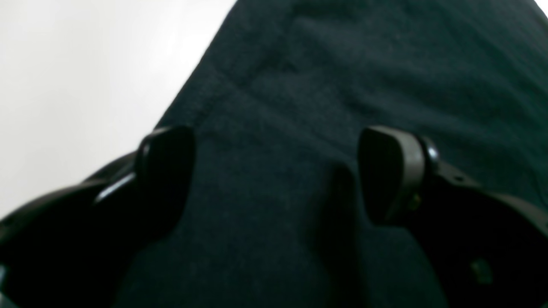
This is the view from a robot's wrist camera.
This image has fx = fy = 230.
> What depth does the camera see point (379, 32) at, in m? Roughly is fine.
about 0.17 m
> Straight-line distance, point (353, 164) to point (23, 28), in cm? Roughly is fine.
about 17 cm
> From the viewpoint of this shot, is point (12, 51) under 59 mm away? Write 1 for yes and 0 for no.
0
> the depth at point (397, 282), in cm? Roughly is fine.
about 11 cm
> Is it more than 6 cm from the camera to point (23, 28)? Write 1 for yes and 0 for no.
1
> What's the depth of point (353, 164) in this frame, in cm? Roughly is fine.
about 12 cm
